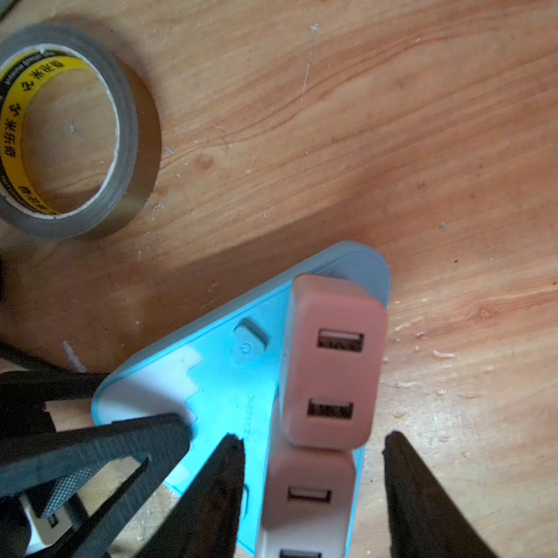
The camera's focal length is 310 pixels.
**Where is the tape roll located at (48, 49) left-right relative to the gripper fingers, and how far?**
13.3 centimetres left.

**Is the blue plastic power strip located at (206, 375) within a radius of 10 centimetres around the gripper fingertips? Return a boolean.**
True

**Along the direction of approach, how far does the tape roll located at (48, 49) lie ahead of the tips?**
Around 12.0 centimetres.

